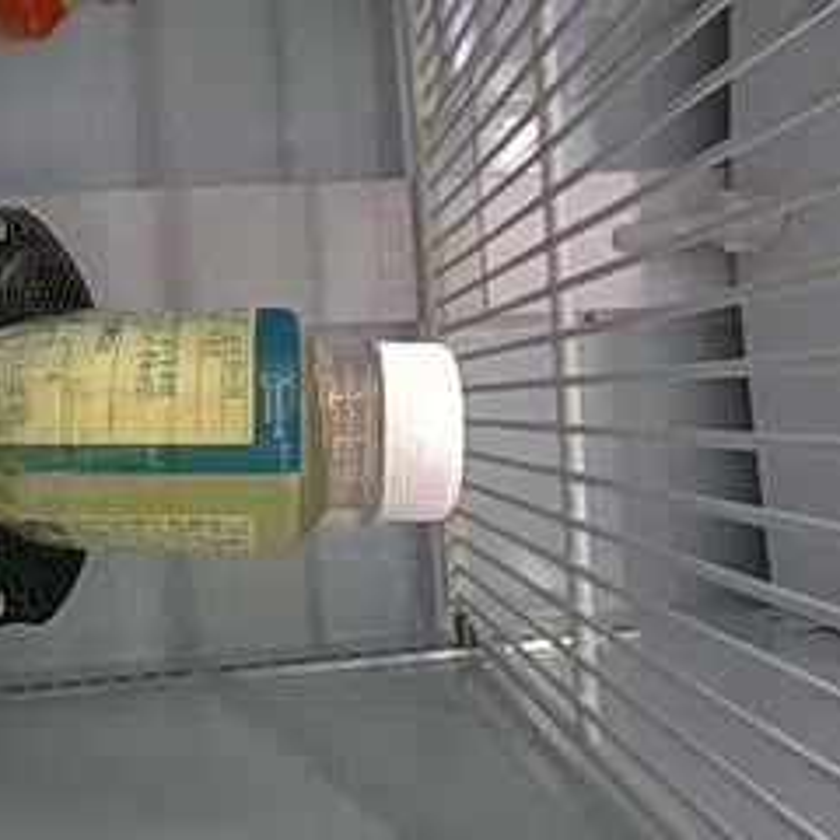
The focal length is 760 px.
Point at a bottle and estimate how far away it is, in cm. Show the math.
Pixel: (134, 428)
Endpoints: (78, 316), (78, 544)
Span in pixels = 544 - 316 = 228 px
Real span ≈ 4.6 cm
Depth = focal length · real span / span in pixels = 760 · 4.6 / 228 = 15.3 cm
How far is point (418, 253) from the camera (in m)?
0.447
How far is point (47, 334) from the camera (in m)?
0.151
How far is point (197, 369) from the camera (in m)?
0.143
